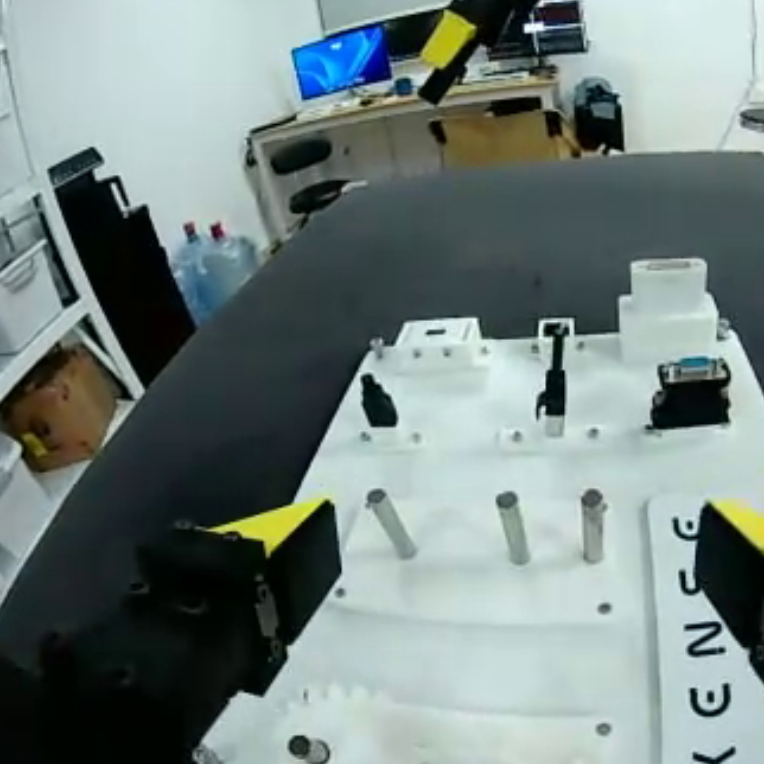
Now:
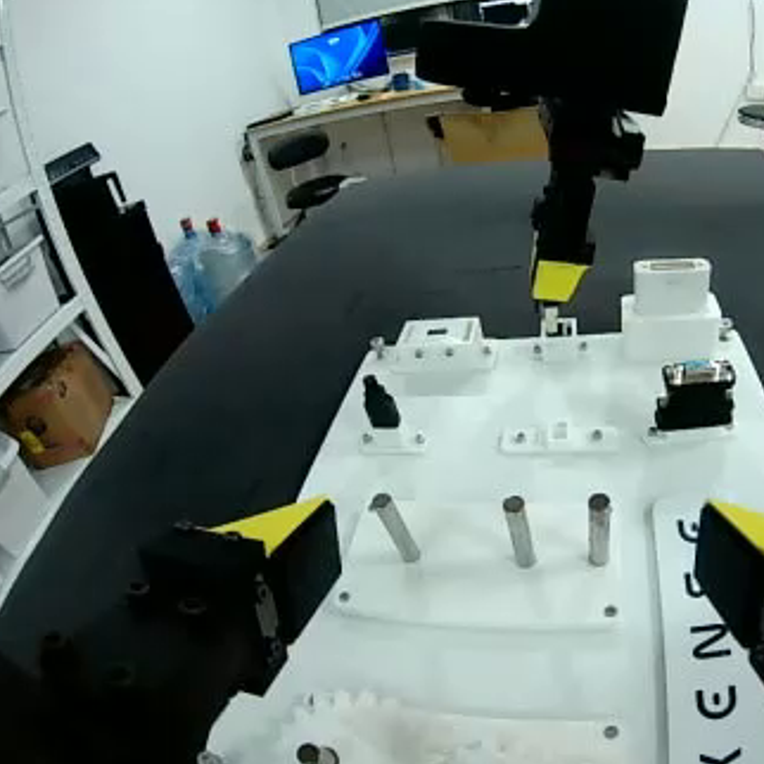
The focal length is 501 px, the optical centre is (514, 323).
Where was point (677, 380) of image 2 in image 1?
[672, 379]
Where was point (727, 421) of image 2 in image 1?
[723, 419]
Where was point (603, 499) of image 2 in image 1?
[596, 495]
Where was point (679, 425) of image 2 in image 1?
[675, 423]
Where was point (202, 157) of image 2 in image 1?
[205, 162]
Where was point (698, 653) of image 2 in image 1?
[692, 651]
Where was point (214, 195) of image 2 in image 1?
[217, 199]
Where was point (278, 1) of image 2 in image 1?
[281, 6]
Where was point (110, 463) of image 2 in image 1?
[110, 465]
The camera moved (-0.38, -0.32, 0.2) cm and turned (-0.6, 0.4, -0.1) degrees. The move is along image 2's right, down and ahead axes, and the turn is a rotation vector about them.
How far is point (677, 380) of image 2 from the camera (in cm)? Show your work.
Same point in image 1: (672, 379)
Lens distortion: small
With the camera's turn undone = (672, 379) rotated by (0.6, -0.4, 0.1) degrees = (668, 374)
Disparity in x = 668 - 677 = -9 px, too small to triangulate
Depth by eye ≈ 22.2 cm
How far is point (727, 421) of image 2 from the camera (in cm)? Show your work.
Same point in image 1: (723, 419)
Lens distortion: too large to triangulate
Depth by eye ≈ 23.5 cm
